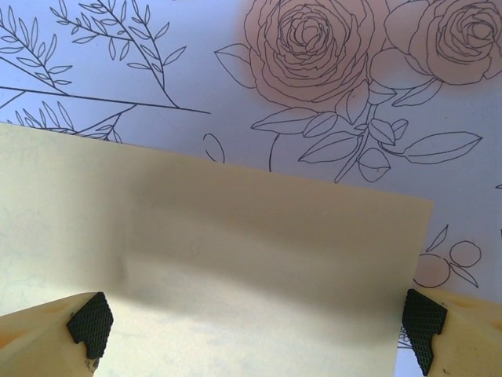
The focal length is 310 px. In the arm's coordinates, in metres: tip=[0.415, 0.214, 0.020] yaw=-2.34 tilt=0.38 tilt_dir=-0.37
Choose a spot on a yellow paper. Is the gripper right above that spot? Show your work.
Yellow paper: at (232, 270)
Going straight down, the gripper lands at: (259, 296)
Offset right in the image ~ -0.009 m
Offset up in the image ~ 0.008 m
Image right, in the arm's axes = (cos(yaw), sin(yaw)) = (cos(-2.34), sin(-2.34)) = (-0.696, -0.718)
Image up, in the arm's axes = (-sin(yaw), cos(yaw)) = (0.718, -0.696)
Move = offset right * image right + offset up * image up = -0.009 * (-0.696, -0.718) + 0.008 * (0.718, -0.696) = (0.012, 0.001) m
Goal = tip + move = (0.415, 0.214) + (0.012, 0.001) = (0.427, 0.215) m
Distance to move = sqrt(0.012**2 + 0.001**2) = 0.012 m
Lined up (within 0.02 m)? 0.012 < 0.02, so yes
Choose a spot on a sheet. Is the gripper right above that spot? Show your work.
Sheet: at (366, 93)
Going straight down, the gripper lands at: (259, 296)
Offset right in the image ~ 0.031 m
Offset up in the image ~ 0.062 m
Image right, in the arm's axes = (cos(yaw), sin(yaw)) = (cos(-2.34), sin(-2.34)) = (-0.696, -0.718)
Image up, in the arm's axes = (-sin(yaw), cos(yaw)) = (0.718, -0.696)
Move = offset right * image right + offset up * image up = 0.031 * (-0.696, -0.718) + 0.062 * (0.718, -0.696) = (0.023, -0.065) m
Goal = tip + move = (0.415, 0.214) + (0.023, -0.065) = (0.438, 0.149) m
Distance to move = sqrt(0.023**2 + (-0.065)**2) = 0.069 m
Lined up (within 0.02 m)? 0.069 >= 0.02, so no
